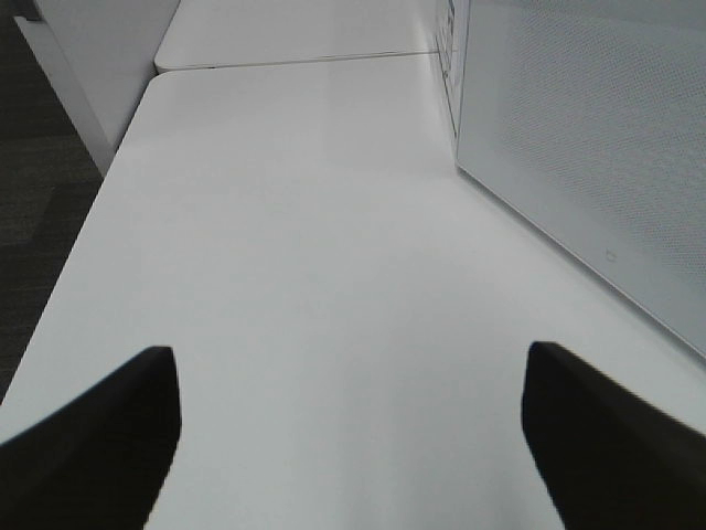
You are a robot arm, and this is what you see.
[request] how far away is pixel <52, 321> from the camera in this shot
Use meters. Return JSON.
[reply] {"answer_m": 0.454}
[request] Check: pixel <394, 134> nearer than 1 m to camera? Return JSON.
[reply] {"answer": true}
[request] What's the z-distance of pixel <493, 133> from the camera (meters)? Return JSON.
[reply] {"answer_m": 0.461}
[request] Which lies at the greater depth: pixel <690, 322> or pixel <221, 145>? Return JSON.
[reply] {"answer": "pixel <221, 145>"}
